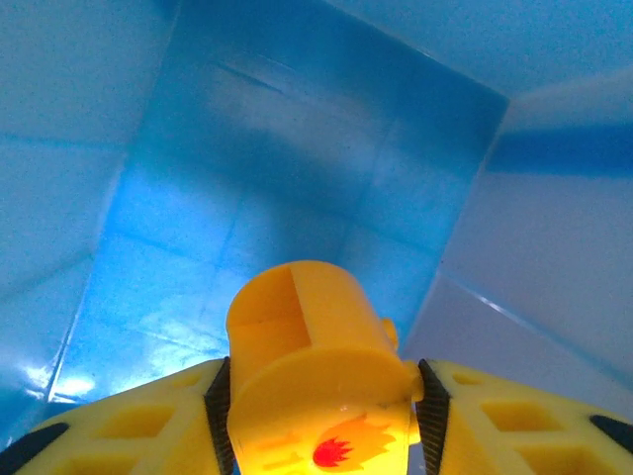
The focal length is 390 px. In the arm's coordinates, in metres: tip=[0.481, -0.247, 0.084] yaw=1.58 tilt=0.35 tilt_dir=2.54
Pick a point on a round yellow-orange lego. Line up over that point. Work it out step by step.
Round yellow-orange lego: at (316, 357)
Spot straight below the gripper: (327, 379)
Offset right in the image: about -0.005 m
Offset up in the image: about 0.015 m
Image right, in the arm's axes = (cos(yaw), sin(yaw)) = (cos(1.58), sin(1.58)) = (-0.009, 1.000)
Image up, in the arm's axes = (-sin(yaw), cos(yaw)) = (-1.000, -0.009)
Move = offset right * image right + offset up * image up = -0.005 * (-0.009, 1.000) + 0.015 * (-1.000, -0.009) = (-0.015, -0.005) m
Goal = tip + move = (0.481, -0.247) + (-0.015, -0.005) = (0.466, -0.252) m
Distance to move = sqrt((-0.015)^2 + (-0.005)^2) = 0.016 m
Already lined up (within 0.02 m)? 0.016 < 0.02, so yes
